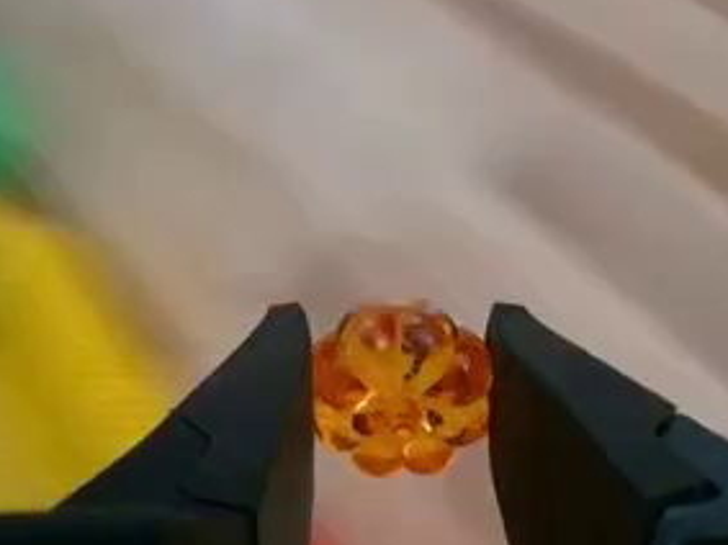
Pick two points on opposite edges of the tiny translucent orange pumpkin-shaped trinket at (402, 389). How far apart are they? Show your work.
Physical span ≈ 2.0 cm
Edge pixels: (402, 307), (402, 466)
Apparent span = 466 - 307 = 159 px
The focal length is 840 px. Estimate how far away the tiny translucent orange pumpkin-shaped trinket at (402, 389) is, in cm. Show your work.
Depth = focal length * physical span / apparent span = 840 * 2.0 / 159 = 10.6 cm
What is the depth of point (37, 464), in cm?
37.9
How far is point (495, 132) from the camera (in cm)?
29.2
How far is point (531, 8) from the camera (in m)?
0.290
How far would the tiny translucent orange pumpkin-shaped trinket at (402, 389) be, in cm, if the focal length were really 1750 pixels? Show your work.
Depth = focal length * physical span / apparent span = 1750 * 2.0 / 159 = 22.0 cm
